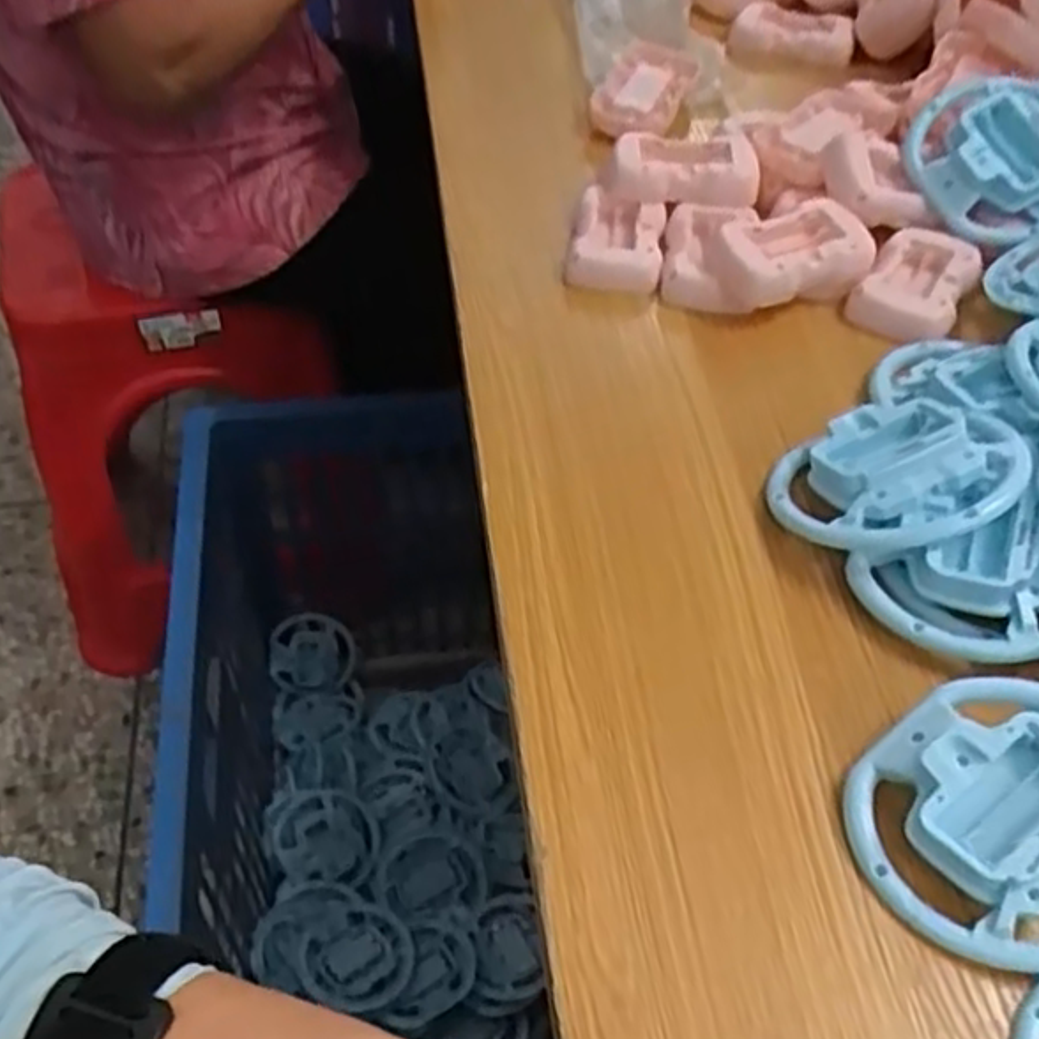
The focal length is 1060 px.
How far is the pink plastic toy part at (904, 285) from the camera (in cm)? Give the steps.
Edges: (944, 233), (884, 338)
True size ≈ 6.6 cm
Size in pixels = √((944 − 884)² + (338 − 233)²) = 121 px
Distance = focal length × true size ÷ size in pixels = 1060 × 6.6 ÷ 121 = 57.8 cm
